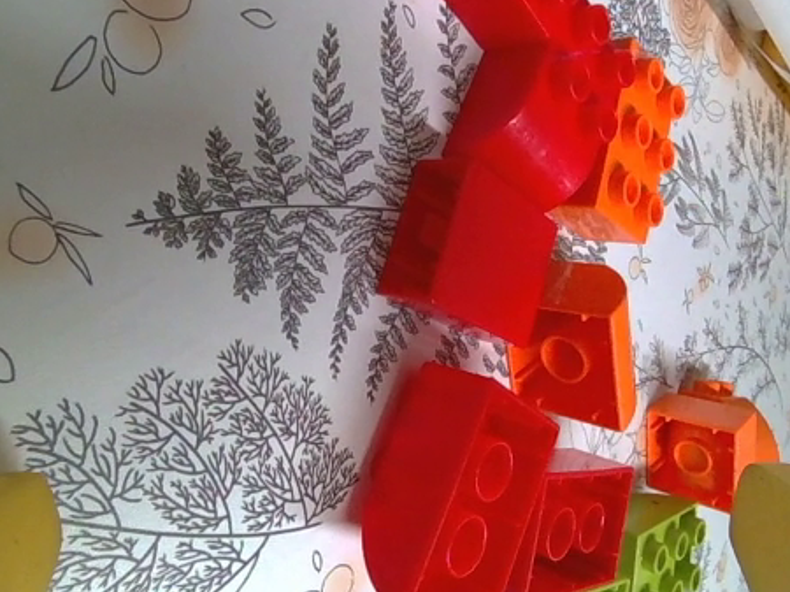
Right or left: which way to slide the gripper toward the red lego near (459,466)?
Right.
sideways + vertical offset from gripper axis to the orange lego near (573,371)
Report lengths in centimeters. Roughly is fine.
5cm right / 3cm down.
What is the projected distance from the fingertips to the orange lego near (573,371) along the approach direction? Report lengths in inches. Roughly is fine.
3in.
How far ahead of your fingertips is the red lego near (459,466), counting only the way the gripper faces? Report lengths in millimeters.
32mm.
